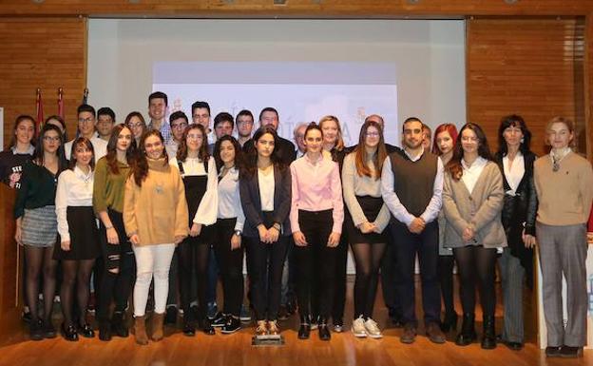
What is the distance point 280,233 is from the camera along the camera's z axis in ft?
12.5

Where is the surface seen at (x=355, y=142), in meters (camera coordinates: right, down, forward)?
(0.69, -0.47, 6.71)

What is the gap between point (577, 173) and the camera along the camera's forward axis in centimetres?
348

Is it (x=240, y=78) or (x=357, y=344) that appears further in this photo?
(x=240, y=78)

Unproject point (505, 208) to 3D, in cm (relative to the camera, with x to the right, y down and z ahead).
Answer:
(135, 17, 376)

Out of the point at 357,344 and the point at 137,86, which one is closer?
the point at 357,344

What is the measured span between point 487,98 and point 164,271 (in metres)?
4.49

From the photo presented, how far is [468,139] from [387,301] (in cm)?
141

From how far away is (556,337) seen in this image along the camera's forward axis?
3484mm

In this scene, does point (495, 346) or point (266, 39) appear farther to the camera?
point (266, 39)

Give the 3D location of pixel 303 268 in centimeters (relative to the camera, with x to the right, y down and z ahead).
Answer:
(5, 56, 381)

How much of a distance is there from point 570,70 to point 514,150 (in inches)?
142

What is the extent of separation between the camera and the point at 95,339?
12.4 ft

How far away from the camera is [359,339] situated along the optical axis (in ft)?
12.3

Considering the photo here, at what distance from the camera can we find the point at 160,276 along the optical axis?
12.4 ft

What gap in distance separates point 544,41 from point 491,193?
394 centimetres

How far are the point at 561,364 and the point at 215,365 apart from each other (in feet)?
6.39

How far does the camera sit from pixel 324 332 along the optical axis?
377cm

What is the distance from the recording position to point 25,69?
6539mm

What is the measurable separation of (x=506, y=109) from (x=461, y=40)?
977 mm

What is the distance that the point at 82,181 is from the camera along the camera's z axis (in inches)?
151
